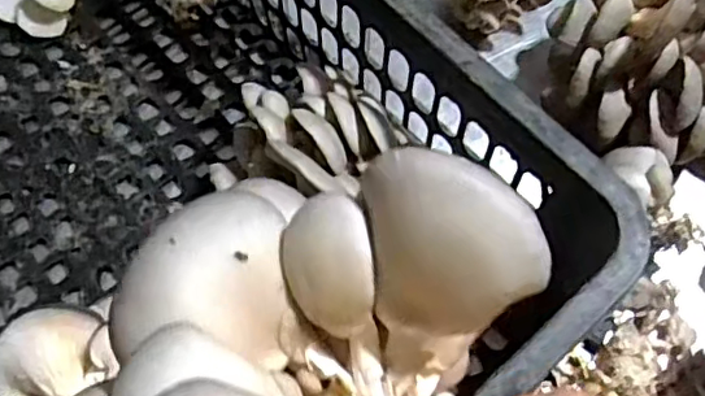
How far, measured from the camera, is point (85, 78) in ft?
1.887

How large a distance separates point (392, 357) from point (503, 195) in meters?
0.060

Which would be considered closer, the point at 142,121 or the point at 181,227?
the point at 181,227

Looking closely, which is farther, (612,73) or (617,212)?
(612,73)

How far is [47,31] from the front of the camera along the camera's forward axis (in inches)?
23.17

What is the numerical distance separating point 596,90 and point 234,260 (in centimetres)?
35.8

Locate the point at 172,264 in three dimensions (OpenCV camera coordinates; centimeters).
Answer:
(-4.6, 1.7, 19.2)

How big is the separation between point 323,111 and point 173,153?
0.511 feet

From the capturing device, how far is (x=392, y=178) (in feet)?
0.613

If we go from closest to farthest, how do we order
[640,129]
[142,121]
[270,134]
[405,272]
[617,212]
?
[405,272], [617,212], [270,134], [640,129], [142,121]

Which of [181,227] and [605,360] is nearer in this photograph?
[181,227]

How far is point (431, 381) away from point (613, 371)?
259 millimetres

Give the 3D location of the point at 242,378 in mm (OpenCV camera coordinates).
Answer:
(-27, 44, 183)

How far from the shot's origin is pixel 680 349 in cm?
46.4

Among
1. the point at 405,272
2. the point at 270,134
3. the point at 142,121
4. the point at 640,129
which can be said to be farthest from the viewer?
the point at 142,121

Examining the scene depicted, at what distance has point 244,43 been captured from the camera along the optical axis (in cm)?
58.0

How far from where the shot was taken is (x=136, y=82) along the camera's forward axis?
22.62 inches

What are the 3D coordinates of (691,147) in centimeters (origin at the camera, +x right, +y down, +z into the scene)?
(22.7, -3.4, 47.5)

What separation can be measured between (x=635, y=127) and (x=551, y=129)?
0.519 ft

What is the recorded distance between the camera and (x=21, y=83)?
575 mm

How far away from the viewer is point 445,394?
23.9 cm

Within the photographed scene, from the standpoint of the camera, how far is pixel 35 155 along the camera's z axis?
0.544 metres

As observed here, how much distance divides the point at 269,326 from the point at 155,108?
398 millimetres
